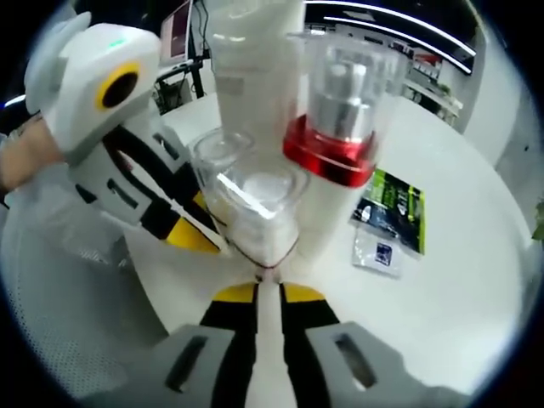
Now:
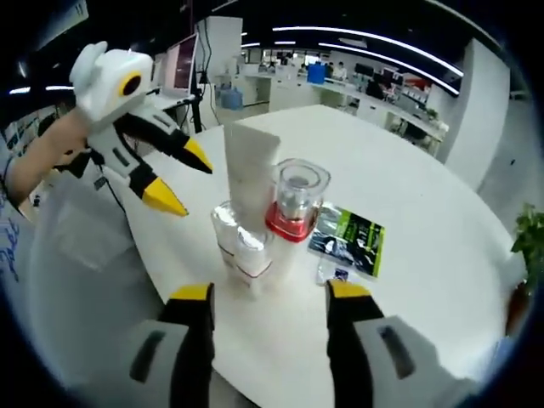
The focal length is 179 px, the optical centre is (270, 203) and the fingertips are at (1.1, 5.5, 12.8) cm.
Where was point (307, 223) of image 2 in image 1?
[364, 145]
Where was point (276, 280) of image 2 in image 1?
[300, 264]
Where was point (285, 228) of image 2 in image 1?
[329, 154]
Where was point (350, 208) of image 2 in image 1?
[383, 168]
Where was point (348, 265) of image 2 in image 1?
[391, 238]
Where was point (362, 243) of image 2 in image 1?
[403, 210]
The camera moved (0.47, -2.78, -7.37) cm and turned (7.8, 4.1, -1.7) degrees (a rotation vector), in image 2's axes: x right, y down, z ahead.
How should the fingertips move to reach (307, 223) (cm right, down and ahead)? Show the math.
In image 1: (364, 145)
Lens distortion: too large to triangulate
Estimated depth ~ 13.6 cm
Right of the camera = (x - centre x) * depth / focal length = (307 - 270) * 13.6 / 179 = 2.8 cm
Down from the camera = (y - centre y) * depth / focal length = (223 - 203) * 13.6 / 179 = 1.5 cm
Offset = (right, down, depth) - fingertips = (2.8, 1.5, 13.6) - (1.1, 5.5, 12.8) = (1.7, -4.0, 0.8) cm
Is that point where the fingertips would close? no
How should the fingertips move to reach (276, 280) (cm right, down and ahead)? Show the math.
In image 1: (300, 264)
Lens distortion: too large to triangulate
Estimated depth ~ 20.5 cm
Right of the camera ~ 0.7 cm
Down from the camera ~ 9.6 cm
Offset = (right, down, depth) - fingertips = (0.7, 9.6, 20.5) - (1.1, 5.5, 12.8) = (-0.4, 4.1, 7.7) cm
Is that point where the fingertips would close? no
